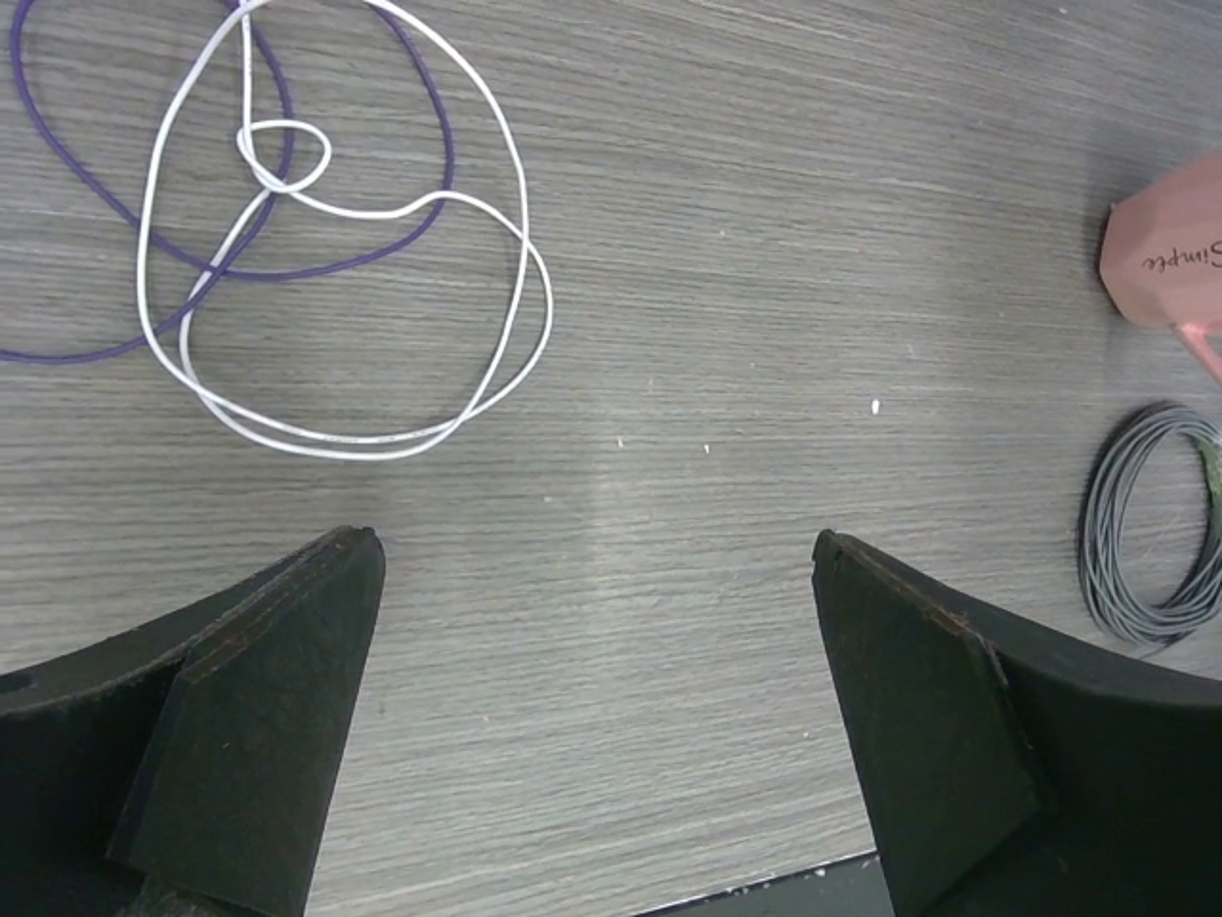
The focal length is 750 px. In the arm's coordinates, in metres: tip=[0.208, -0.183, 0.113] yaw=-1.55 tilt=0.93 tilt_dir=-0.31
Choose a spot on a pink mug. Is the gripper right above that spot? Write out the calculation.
Pink mug: pixel (1159, 258)
Where the gripper would land: (473, 515)
Gap right in the image ≈ 0.285 m
Gap up in the image ≈ 0.103 m
Image right, in the arm's axes = (cos(yaw), sin(yaw)) = (cos(-1.55), sin(-1.55)) = (0.021, -1.000)
Image up, in the arm's axes = (-sin(yaw), cos(yaw)) = (1.000, 0.021)
Move = gap right × image right + gap up × image up = 0.285 × (0.021, -1.000) + 0.103 × (1.000, 0.021) = (0.109, -0.283) m
Goal = tip + move = (0.208, -0.183) + (0.109, -0.283) = (0.317, -0.466) m
Distance to move = √(0.109² + (-0.283)²) = 0.303 m
Lined up (within 0.02 m)? 0.303 ≥ 0.02, so no
